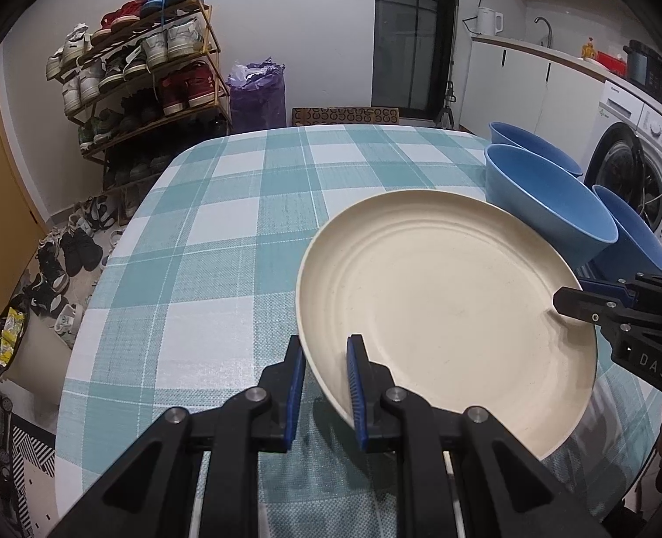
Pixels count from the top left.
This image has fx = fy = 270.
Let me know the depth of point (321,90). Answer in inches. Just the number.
39.2
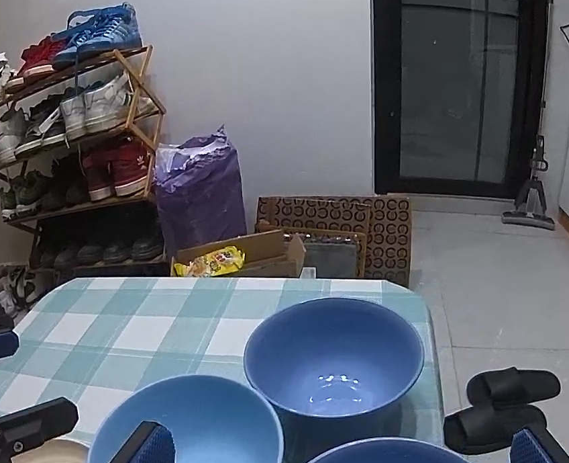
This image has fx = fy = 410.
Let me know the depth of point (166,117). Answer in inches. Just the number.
51.2
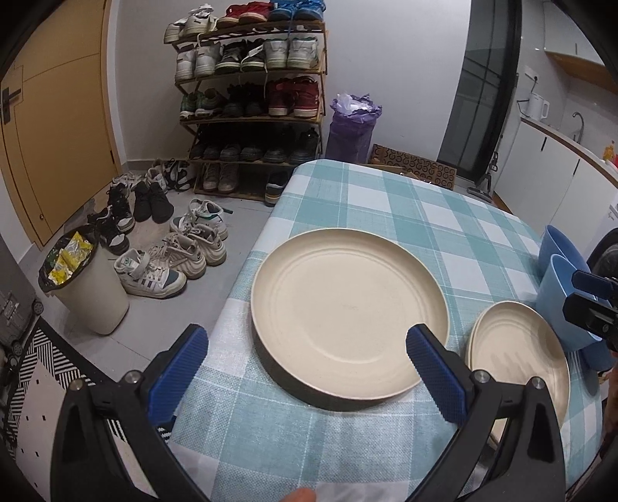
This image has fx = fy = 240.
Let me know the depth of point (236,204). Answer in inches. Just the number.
44.6
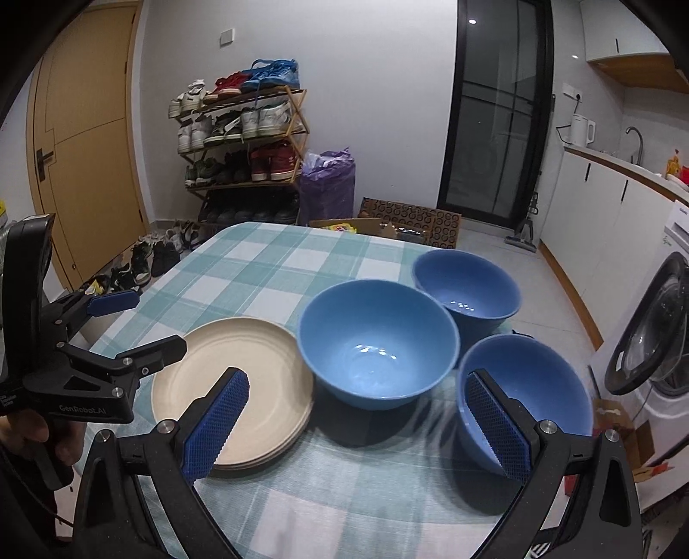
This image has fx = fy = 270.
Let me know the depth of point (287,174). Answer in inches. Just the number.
40.6
